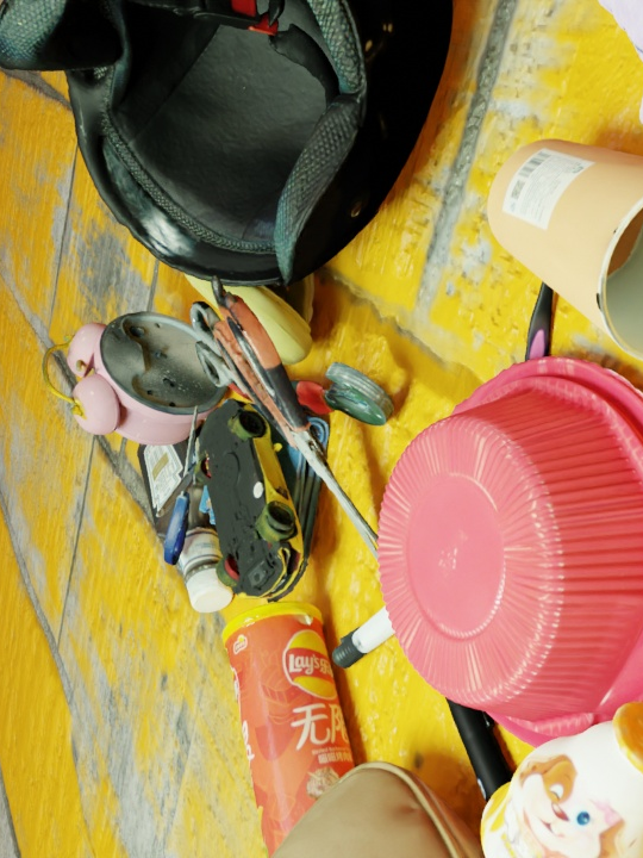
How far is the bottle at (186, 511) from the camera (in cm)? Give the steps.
Opposite edges: (166, 445), (205, 613)
Physical span across the line of sight ≈ 15.3 cm
Span in the image = √((205 − 166)² + (613 − 445)²) = 172 px
Focal length ≈ 1090 px
Distance from the camera = focal length × physical span / span in the image = 1090 × 15.3 / 172 = 97.0 cm
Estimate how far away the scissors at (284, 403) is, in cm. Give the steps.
Opposite edges: (230, 292), (373, 554)
Physical span across the line of sight ≈ 19.0 cm
Span in the image = √((373 − 230)² + (554 − 292)²) = 298 px
Distance from the camera = focal length × physical span / span in the image = 1090 × 19.0 / 298 = 69.5 cm
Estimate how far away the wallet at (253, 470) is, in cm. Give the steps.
Opposite edges: (228, 400), (307, 556)
Physical span across the line of sight ≈ 13.2 cm
Span in the image = √((307 − 228)² + (556 − 400)²) = 175 px
Distance from the camera = focal length × physical span / span in the image = 1090 × 13.2 / 175 = 82.2 cm
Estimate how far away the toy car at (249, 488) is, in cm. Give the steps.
Opposite edges: (240, 402), (277, 600)
Physical span across the line of sight ≈ 14.1 cm
Span in the image = √((277 − 240)² + (600 − 402)²) = 201 px
Distance from the camera = focal length × physical span / span in the image = 1090 × 14.1 / 201 = 76.5 cm
